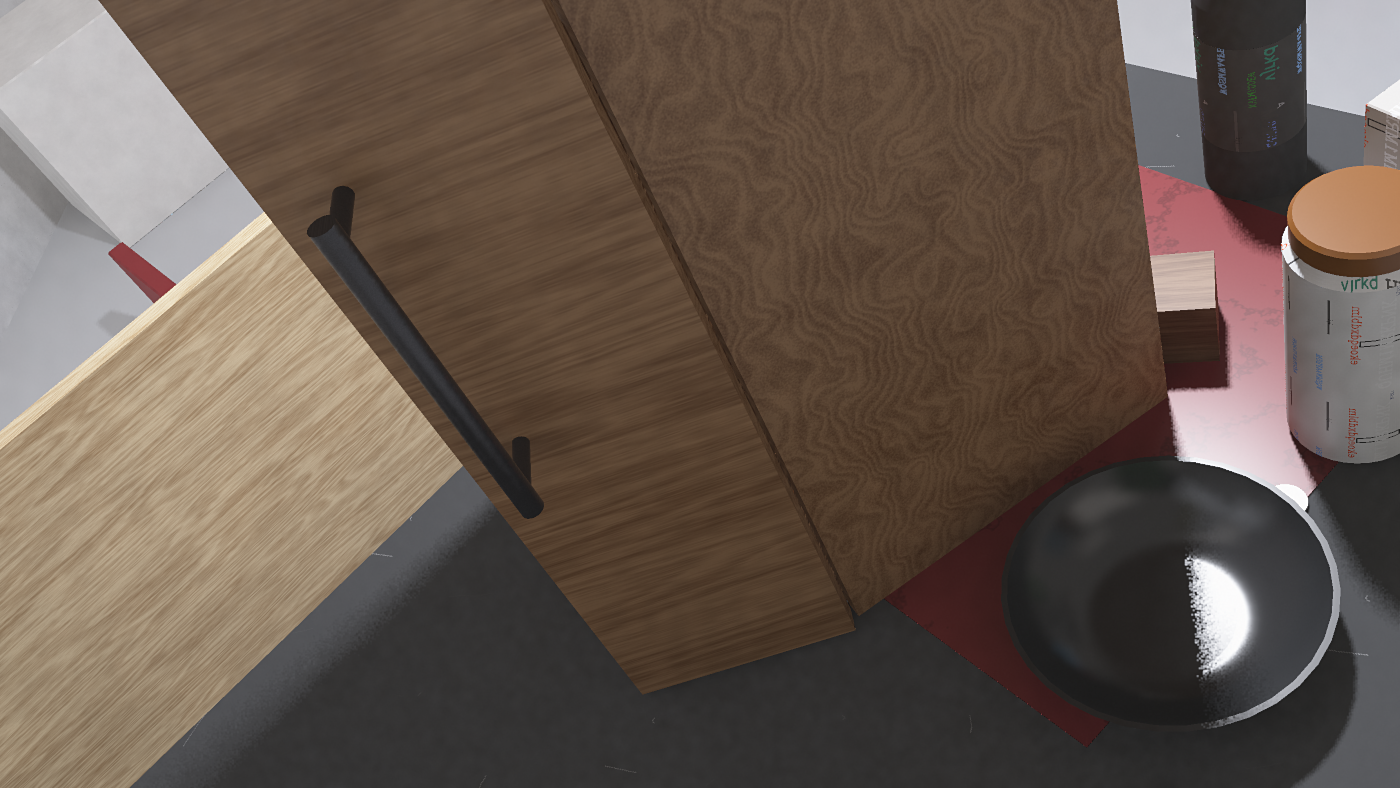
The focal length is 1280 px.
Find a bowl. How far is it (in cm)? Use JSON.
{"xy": [1170, 593], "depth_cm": 64.5}
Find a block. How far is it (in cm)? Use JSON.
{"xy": [1187, 306], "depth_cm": 70.7}
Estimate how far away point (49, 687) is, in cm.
97.7
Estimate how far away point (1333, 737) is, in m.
0.58
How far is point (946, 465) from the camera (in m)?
0.67
